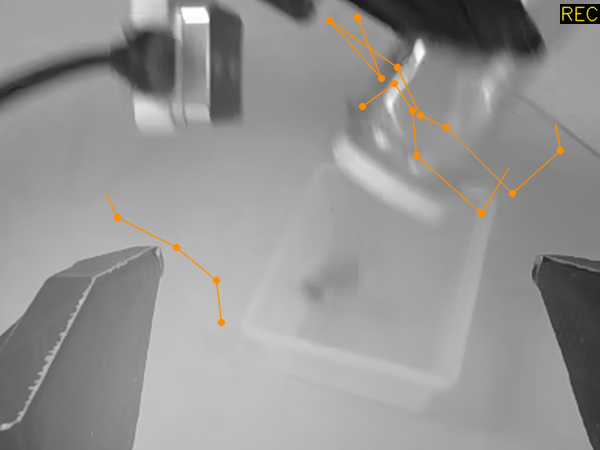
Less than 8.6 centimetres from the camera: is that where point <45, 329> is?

yes

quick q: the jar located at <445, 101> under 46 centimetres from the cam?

yes

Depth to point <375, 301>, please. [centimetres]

roughly 28 centimetres

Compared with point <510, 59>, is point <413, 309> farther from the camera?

yes

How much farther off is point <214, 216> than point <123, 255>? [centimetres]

roughly 22 centimetres

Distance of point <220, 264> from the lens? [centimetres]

roughly 30 centimetres

